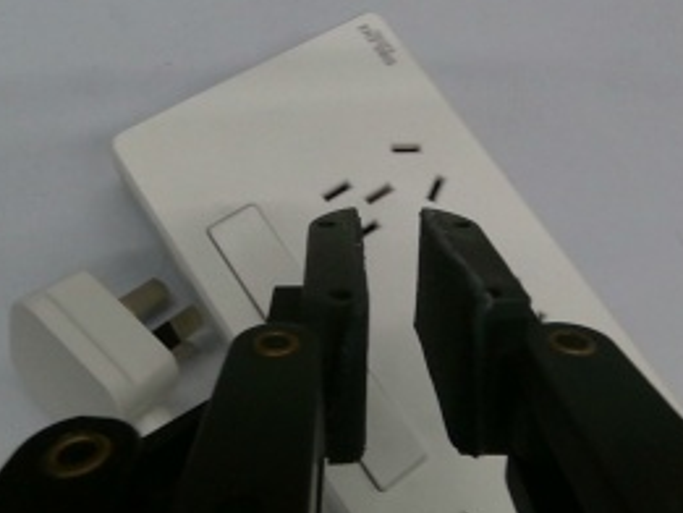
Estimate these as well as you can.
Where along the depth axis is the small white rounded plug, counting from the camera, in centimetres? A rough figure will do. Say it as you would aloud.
twelve centimetres
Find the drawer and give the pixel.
not visible
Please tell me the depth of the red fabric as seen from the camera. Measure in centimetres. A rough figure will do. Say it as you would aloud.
not visible
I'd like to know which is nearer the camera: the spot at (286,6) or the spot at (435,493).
the spot at (435,493)
